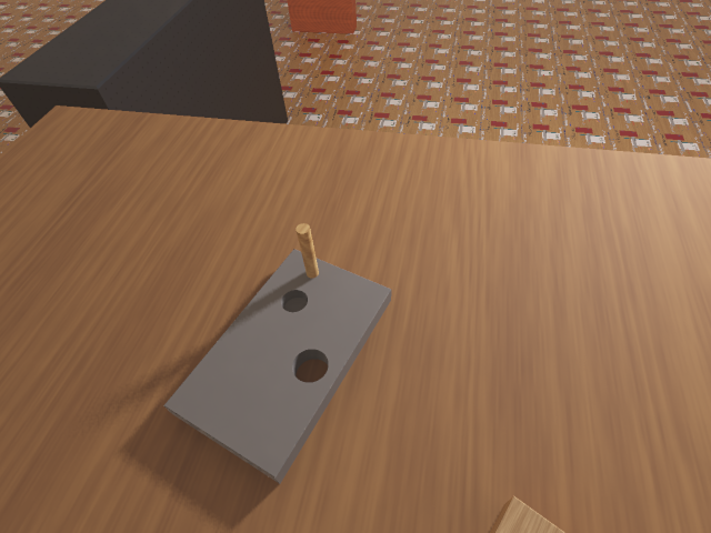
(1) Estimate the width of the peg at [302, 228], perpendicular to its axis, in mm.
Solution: 9 mm
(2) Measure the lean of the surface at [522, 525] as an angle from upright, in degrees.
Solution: 90 degrees
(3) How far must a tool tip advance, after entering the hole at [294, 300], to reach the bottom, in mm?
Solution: 10 mm
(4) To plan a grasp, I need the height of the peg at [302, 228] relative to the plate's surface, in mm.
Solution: 48 mm
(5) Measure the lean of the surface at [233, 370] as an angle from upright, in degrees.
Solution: 90 degrees
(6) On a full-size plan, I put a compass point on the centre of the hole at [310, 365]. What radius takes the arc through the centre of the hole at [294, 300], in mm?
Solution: 51 mm
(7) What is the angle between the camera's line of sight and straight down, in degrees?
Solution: 38 degrees
